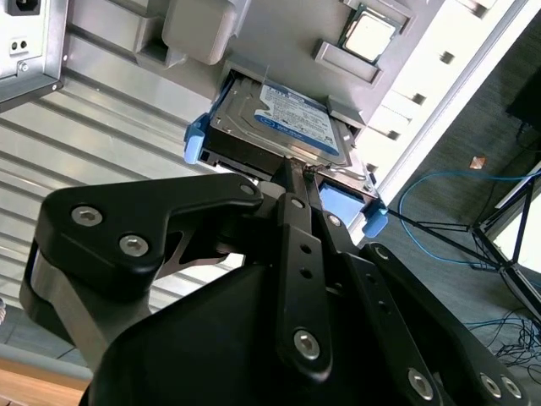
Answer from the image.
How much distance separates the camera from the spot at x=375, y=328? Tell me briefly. Somewhere near 0.075 m.
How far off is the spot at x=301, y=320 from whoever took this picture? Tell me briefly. Maybe 0.068 m.
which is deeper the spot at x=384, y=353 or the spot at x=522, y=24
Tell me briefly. The more distant is the spot at x=522, y=24.
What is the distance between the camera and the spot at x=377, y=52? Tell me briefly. About 0.275 m from the camera.
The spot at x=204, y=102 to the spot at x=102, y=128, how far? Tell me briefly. 0.110 m
